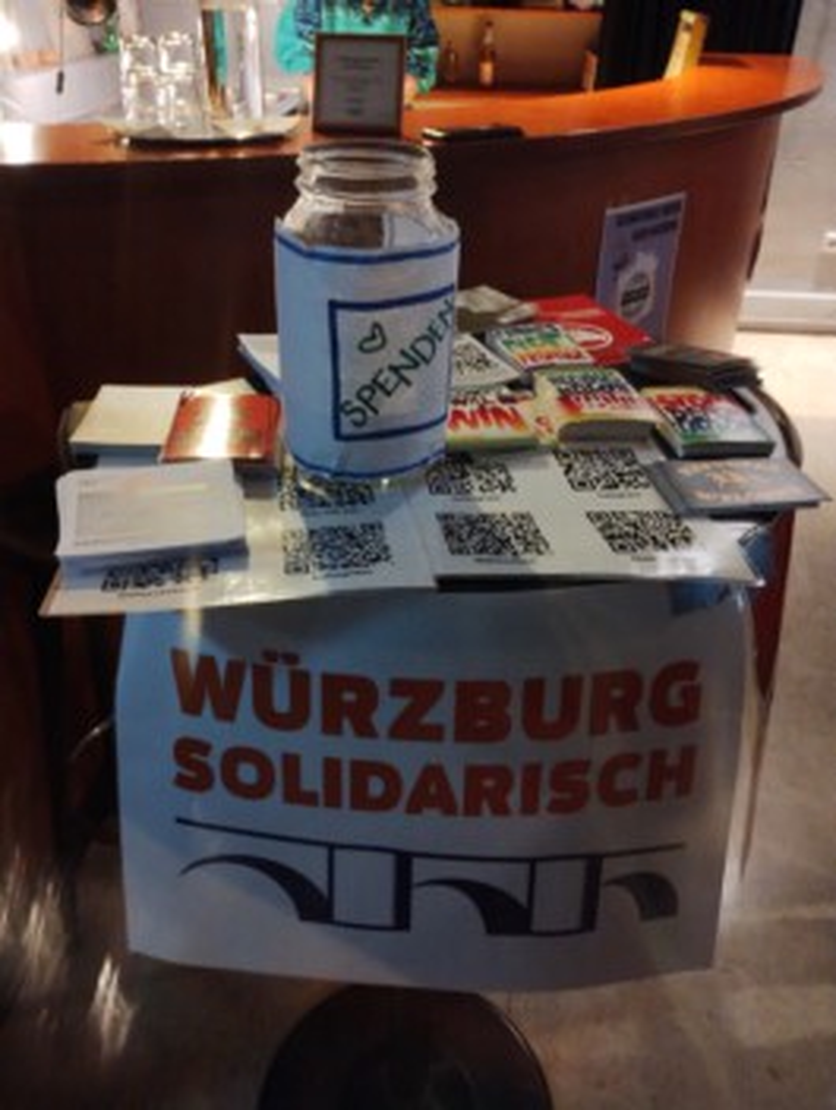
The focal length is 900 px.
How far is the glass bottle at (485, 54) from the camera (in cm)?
364.0
